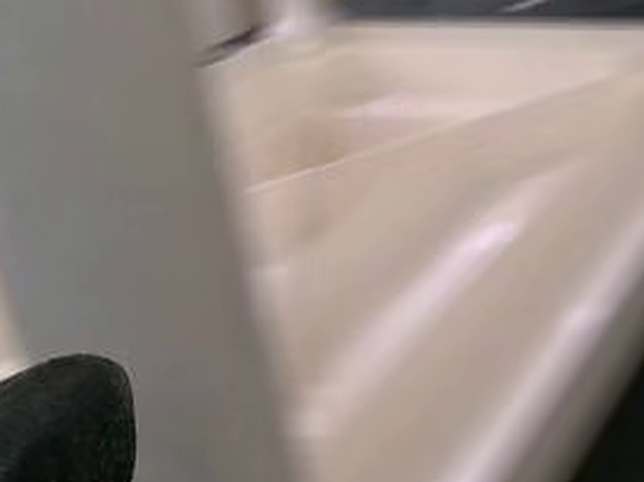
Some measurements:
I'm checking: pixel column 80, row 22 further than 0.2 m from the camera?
no
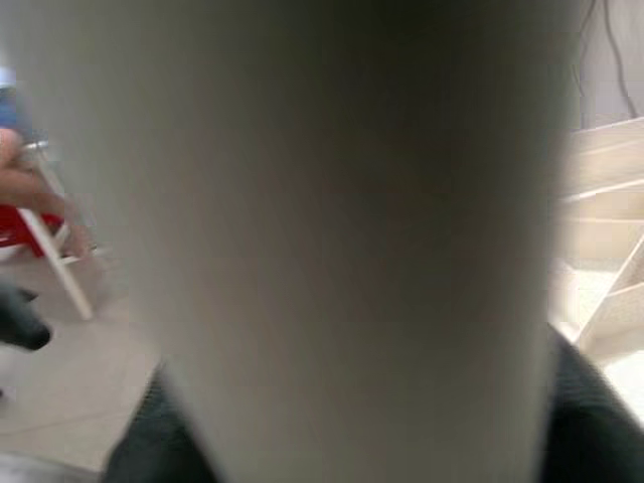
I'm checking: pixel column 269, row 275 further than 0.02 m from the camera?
yes
